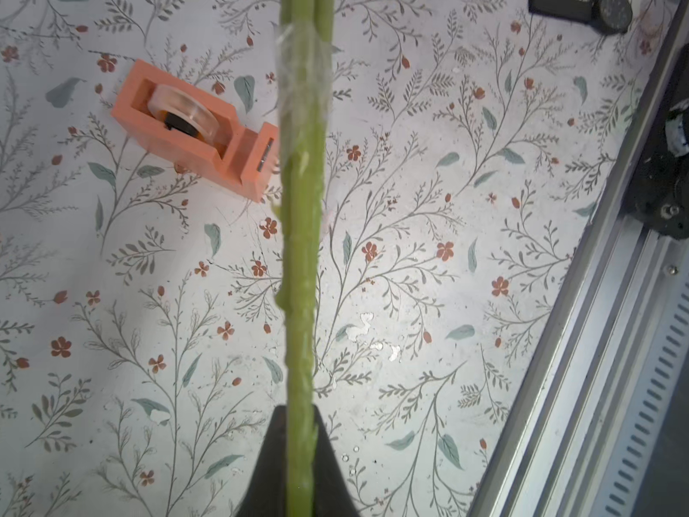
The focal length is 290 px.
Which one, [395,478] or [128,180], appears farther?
[395,478]

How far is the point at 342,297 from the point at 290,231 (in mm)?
205

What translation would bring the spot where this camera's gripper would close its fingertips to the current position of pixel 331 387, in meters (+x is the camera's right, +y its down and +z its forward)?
(0.001, 0.057, 0.163)

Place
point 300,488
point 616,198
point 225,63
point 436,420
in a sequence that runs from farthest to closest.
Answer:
point 616,198
point 436,420
point 225,63
point 300,488

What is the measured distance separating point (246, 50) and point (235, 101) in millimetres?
47

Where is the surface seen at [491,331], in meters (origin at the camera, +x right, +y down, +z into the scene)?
(0.136, 0.065, 0.299)

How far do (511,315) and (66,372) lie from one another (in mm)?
399

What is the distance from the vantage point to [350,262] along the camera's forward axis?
268 mm

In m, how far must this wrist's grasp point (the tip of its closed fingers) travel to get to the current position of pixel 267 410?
0.174

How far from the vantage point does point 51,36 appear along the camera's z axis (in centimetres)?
21.5

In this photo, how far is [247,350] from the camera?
0.242 metres

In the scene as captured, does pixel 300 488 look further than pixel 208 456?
No

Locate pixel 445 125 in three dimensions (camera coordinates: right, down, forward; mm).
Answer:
(95, -122, 298)

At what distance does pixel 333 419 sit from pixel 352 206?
0.590ft

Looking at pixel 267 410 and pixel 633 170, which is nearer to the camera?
pixel 267 410

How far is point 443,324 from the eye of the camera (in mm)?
287

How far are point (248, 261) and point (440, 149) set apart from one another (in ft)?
0.686

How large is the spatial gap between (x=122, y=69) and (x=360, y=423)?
36.2 cm

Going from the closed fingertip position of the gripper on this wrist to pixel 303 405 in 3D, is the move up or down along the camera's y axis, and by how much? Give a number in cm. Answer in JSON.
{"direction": "up", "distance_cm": 1.8}

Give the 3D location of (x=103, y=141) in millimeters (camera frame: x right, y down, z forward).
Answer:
(-208, -95, 222)

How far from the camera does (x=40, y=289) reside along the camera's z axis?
0.673 feet

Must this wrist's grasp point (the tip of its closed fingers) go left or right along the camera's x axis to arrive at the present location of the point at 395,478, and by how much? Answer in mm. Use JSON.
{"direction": "right", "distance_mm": 57}

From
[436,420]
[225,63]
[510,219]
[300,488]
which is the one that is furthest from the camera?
[510,219]

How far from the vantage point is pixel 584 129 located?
1.104 feet

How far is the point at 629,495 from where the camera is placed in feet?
1.060

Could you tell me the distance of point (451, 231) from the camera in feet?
0.965

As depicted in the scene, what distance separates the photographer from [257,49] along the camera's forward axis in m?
0.257
